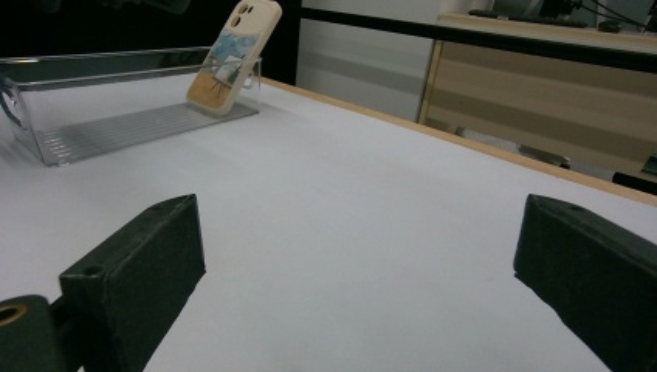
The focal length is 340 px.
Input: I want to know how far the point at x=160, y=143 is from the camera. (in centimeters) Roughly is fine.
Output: About 36 centimeters from the camera.
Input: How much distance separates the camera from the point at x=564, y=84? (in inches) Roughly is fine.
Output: It's 46 inches away.
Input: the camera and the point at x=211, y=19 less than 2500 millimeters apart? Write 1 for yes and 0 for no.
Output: 1
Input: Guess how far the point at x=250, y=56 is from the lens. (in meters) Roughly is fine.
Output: About 0.43 meters from the camera.
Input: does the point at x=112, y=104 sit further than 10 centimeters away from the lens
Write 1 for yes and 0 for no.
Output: 1
